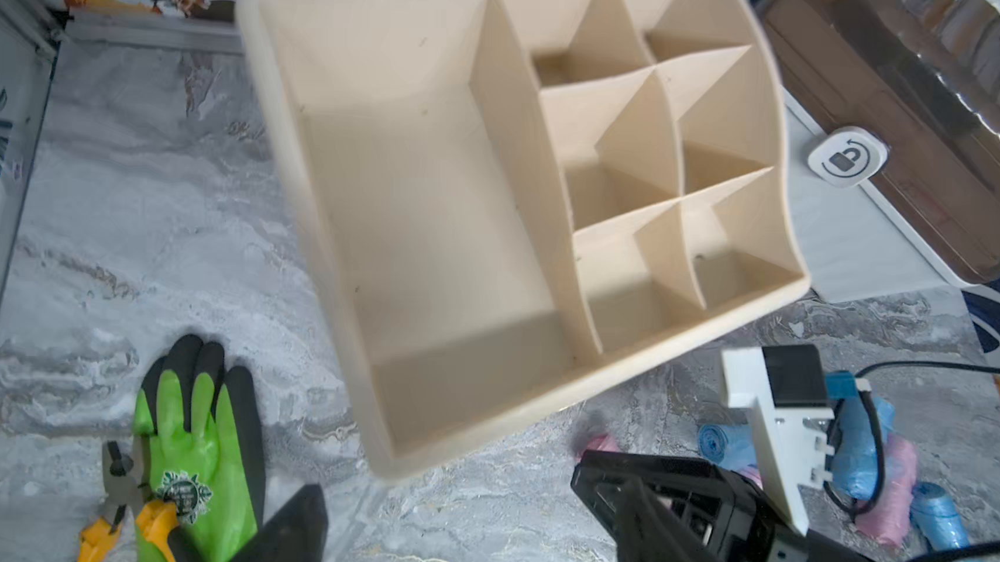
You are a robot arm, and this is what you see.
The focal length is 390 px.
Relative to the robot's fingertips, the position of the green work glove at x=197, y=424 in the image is higher.
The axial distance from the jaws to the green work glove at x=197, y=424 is 18 centimeters.
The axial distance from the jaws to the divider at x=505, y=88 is 12 centimeters.
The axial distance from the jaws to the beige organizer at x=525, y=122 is 11 centimeters.
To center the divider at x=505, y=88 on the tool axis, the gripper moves 1 centimeter to the right and 8 centimeters up.
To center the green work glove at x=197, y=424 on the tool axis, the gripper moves 23 centimeters to the left and 15 centimeters down.
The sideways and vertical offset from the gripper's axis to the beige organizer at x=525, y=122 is 2 centimeters to the right and 7 centimeters up.
